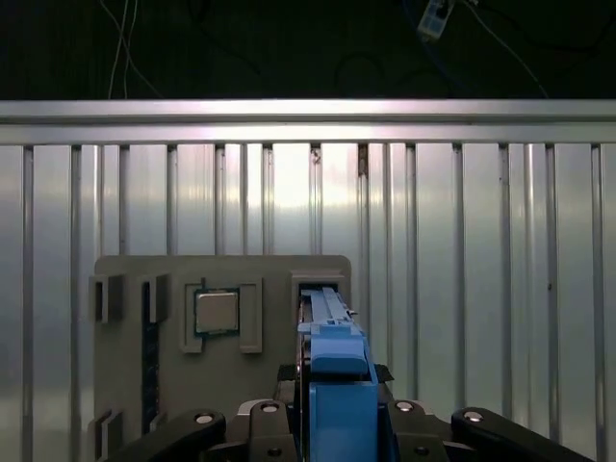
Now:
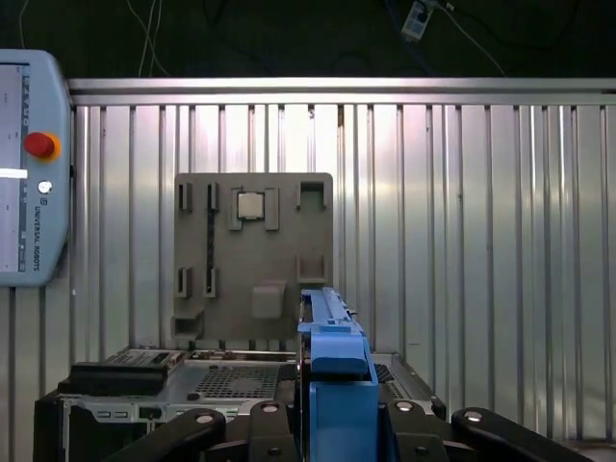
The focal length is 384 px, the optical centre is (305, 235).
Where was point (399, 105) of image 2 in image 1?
[457, 142]
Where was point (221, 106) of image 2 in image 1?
[171, 145]
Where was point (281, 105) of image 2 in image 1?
[266, 144]
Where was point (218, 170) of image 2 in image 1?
[167, 248]
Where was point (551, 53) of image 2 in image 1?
[591, 54]
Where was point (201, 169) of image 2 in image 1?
[139, 246]
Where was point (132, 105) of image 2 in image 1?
[27, 144]
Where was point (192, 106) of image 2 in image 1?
[124, 145]
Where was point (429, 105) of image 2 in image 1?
[504, 142]
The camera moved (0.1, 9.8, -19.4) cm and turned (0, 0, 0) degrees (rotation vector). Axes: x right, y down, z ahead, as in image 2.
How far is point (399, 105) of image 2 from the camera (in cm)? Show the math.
In image 1: (457, 142)
Lens distortion: small
With the camera's turn undone = (457, 142) rotated by (0, 0, 0) degrees = (457, 142)
Parallax in x = 457 - 399 = 58 px
Pixels from centre = 457 - 305 = 152 px
Depth = (focal length * move right - pixels from centre * move ahead) / parallax = (384 * 0.1 - 152 * (-19.4)) / 58 = (38.4 - (-2948.8)) / 58 = 2987.2 / 58 = 51.5 cm
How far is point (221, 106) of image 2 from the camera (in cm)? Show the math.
In image 1: (171, 145)
Lens distortion: small
With the camera's turn undone = (171, 145) rotated by (0, 0, 0) degrees = (171, 145)
Parallax in x = 171 - 221 = -50 px
Pixels from centre = 171 - 305 = -134 px
Depth = (focal length * move right - pixels from centre * move ahead) / parallax = (384 * 0.1 - (-134) * (-19.4)) / (-50) = (38.4 - 2599.6) / (-50) = -2561.2 / (-50) = 51.2 cm
